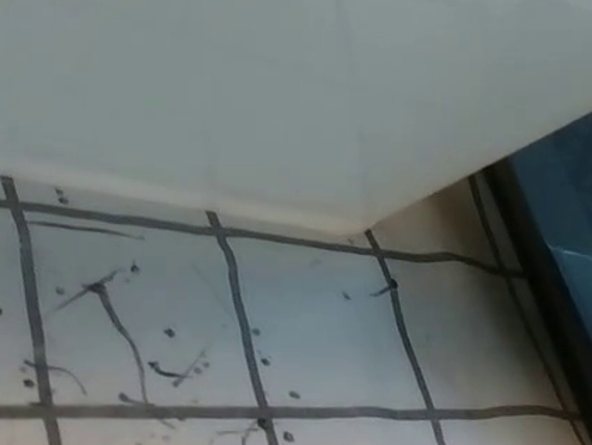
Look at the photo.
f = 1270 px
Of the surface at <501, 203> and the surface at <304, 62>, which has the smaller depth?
surface at <304, 62>

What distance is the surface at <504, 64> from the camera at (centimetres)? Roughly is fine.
23

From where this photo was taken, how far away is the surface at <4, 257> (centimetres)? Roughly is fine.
22

